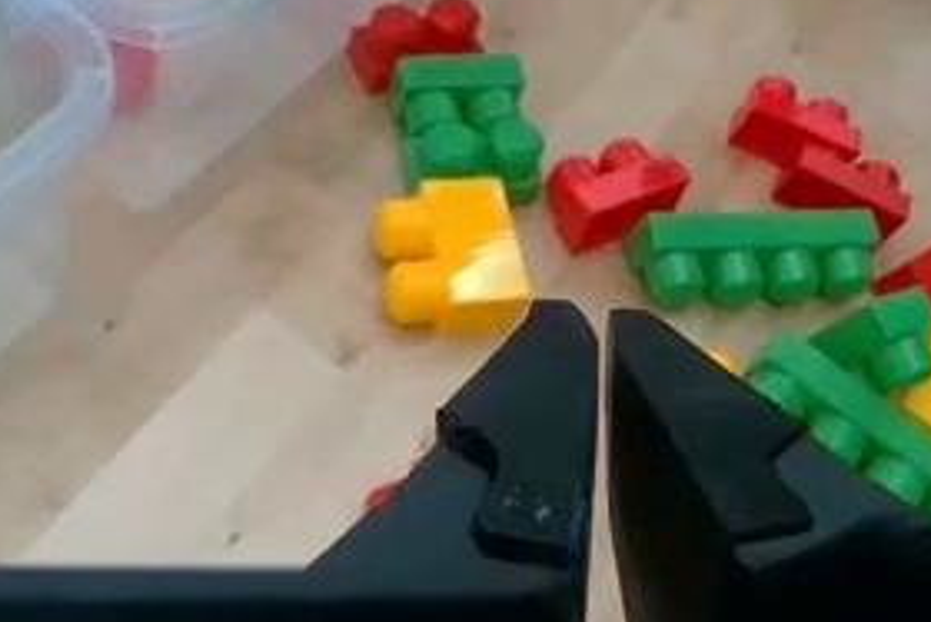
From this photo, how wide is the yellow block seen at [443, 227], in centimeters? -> 5.6 centimeters.
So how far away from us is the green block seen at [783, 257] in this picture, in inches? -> 20.4 inches.
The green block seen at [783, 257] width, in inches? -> 1.6 inches.
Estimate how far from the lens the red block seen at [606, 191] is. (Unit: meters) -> 0.504 meters.
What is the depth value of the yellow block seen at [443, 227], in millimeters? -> 474 millimeters.
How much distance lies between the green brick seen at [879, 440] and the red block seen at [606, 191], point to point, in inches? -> 6.3 inches.
